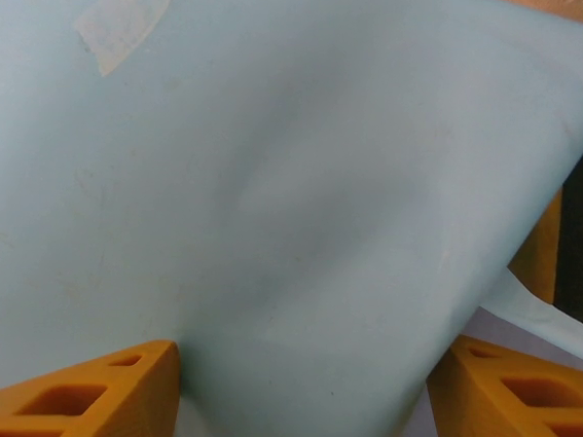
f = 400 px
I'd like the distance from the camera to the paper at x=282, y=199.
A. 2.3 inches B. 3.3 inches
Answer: B. 3.3 inches
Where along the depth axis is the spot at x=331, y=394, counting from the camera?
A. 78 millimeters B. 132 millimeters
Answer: A. 78 millimeters
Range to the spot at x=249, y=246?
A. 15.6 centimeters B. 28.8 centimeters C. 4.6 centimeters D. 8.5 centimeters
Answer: D. 8.5 centimeters
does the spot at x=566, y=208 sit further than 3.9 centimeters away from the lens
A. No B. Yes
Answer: B. Yes
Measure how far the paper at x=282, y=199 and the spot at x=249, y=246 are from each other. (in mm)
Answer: 12 millimeters
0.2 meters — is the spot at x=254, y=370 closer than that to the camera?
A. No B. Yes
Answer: B. Yes
